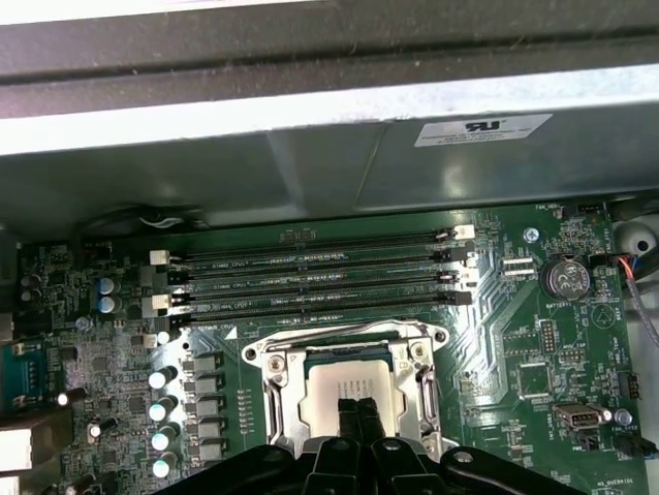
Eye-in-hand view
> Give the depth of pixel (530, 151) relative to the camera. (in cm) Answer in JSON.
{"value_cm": 12.4}
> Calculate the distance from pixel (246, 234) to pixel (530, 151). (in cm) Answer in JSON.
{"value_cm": 13.3}
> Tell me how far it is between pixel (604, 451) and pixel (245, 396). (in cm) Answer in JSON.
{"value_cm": 18.0}
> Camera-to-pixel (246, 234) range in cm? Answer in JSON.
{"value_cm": 20.6}
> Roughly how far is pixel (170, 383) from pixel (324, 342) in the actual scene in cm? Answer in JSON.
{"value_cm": 7.9}
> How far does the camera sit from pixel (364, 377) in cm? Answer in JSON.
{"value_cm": 19.3}
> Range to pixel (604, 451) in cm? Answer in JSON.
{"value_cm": 20.0}
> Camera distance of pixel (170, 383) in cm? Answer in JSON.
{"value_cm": 20.0}
